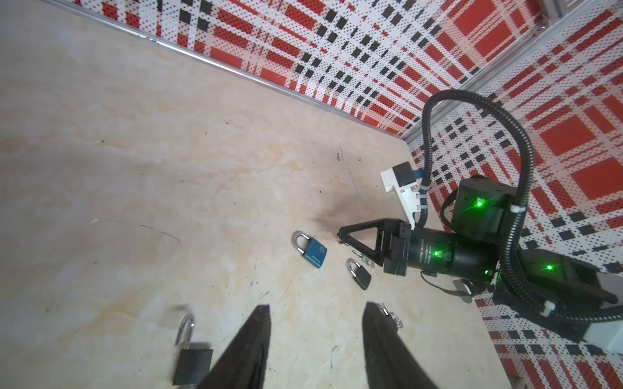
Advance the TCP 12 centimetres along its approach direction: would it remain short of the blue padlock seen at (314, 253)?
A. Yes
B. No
A
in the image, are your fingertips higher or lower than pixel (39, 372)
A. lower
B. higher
B
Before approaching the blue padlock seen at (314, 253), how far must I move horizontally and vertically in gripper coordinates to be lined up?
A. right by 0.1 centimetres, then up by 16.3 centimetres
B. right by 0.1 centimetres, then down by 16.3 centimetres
B
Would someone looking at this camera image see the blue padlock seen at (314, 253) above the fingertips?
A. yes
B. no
A
